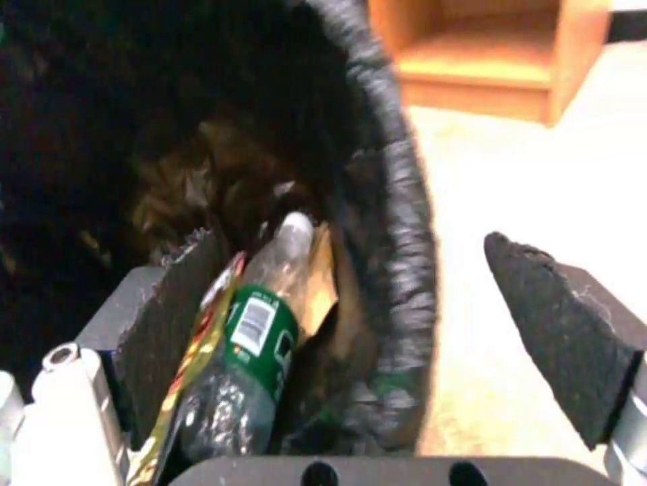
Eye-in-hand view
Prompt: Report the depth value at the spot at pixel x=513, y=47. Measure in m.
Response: 0.70m

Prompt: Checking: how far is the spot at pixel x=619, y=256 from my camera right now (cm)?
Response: 40cm

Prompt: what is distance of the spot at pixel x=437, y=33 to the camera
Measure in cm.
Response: 88cm

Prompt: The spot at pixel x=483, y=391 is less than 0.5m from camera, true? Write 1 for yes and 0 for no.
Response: 1

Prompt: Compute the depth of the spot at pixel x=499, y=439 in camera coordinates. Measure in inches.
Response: 12in

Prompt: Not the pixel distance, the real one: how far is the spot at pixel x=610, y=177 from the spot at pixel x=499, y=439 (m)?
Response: 0.38m

